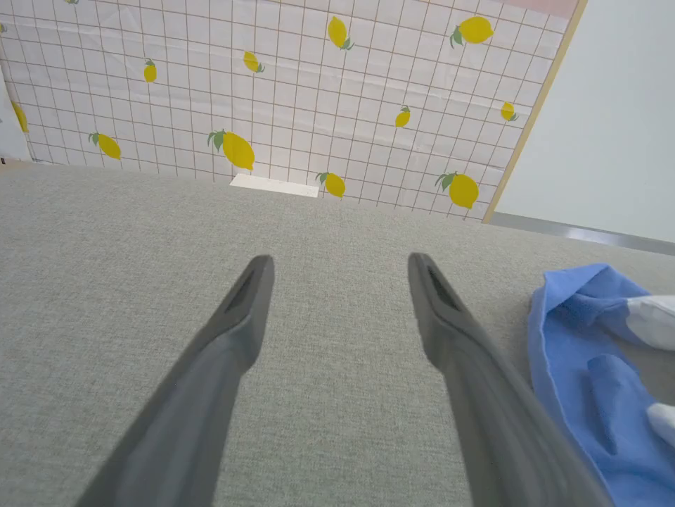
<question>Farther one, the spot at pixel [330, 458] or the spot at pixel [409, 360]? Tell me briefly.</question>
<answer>Farther: the spot at pixel [409, 360]</answer>
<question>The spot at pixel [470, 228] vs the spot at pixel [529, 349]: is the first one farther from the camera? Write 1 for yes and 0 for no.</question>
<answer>1</answer>
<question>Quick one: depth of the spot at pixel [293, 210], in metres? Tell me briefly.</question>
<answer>About 0.349 m.</answer>
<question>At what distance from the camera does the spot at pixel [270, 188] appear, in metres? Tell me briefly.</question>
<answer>The spot at pixel [270, 188] sits about 0.850 m away.</answer>
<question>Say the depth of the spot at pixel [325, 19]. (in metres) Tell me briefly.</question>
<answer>About 0.679 m.</answer>
